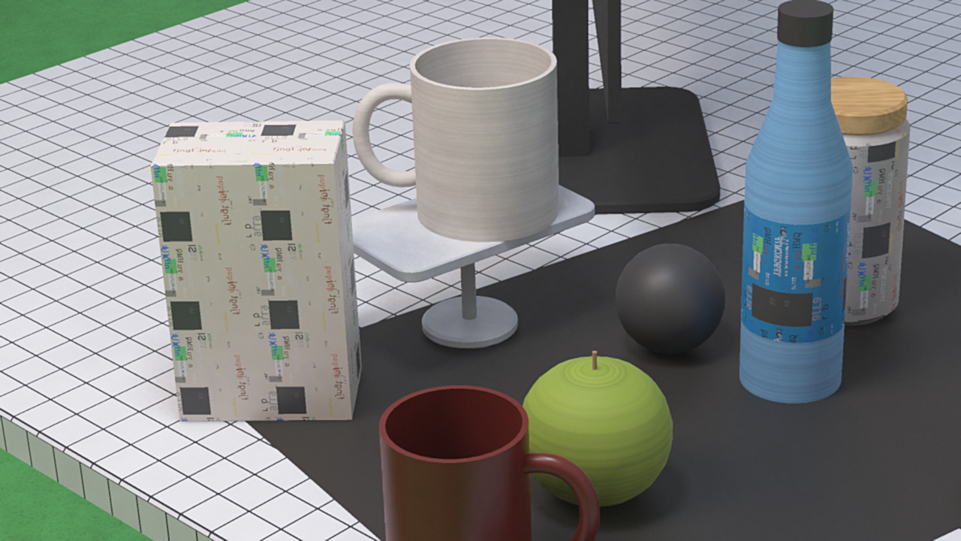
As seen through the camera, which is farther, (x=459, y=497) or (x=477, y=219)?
(x=477, y=219)

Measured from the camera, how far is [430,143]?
1184 mm

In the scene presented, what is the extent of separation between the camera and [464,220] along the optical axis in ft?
3.916

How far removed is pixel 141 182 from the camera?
1.487m

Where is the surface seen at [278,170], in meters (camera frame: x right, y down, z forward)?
(-0.111, -0.055, 1.098)

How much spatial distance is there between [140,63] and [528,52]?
0.587 m

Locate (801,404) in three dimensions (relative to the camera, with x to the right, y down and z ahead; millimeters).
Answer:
(187, 78, 1168)

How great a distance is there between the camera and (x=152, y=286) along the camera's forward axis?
133.3 centimetres

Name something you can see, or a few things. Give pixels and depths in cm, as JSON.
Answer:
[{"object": "ball", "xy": [670, 298], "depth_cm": 118.7}, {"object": "monitor", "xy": [649, 134], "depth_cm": 151.2}]

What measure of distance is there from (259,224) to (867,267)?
378mm

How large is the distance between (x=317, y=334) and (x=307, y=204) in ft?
0.268

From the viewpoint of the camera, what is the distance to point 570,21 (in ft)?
4.701

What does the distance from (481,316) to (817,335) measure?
22.2 centimetres

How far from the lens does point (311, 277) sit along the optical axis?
112.7cm

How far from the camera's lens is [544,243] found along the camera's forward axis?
137.2 cm

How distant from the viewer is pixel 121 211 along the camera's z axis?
56.79 inches

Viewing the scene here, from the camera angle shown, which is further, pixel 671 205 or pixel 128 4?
pixel 128 4

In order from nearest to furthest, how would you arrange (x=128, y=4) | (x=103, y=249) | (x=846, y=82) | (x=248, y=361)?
(x=248, y=361), (x=846, y=82), (x=103, y=249), (x=128, y=4)
